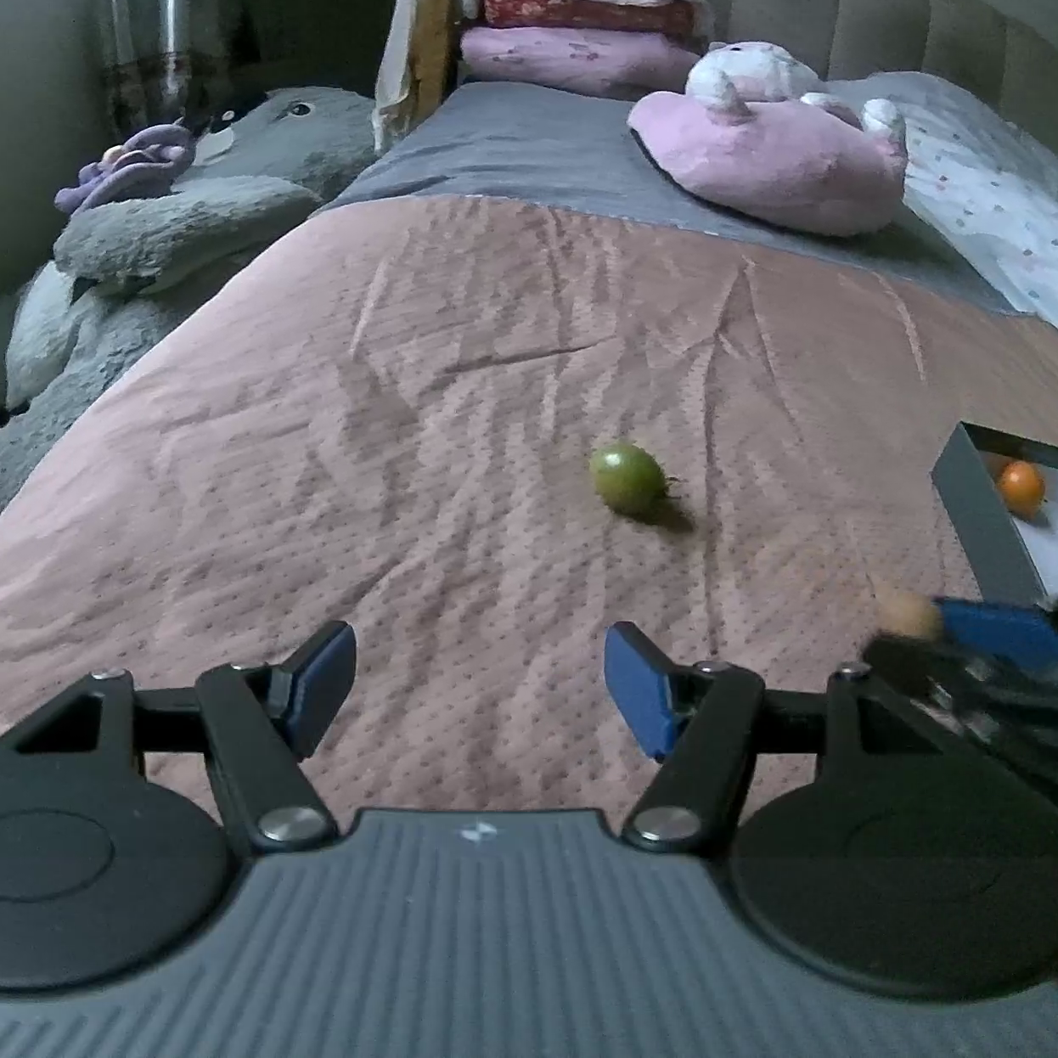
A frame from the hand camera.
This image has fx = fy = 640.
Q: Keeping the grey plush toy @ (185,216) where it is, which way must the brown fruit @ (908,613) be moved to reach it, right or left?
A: Left
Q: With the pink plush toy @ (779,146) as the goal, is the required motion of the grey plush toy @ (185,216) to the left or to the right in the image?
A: Right
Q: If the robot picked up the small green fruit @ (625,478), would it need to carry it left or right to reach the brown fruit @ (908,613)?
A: Right
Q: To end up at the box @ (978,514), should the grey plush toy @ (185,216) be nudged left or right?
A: Right
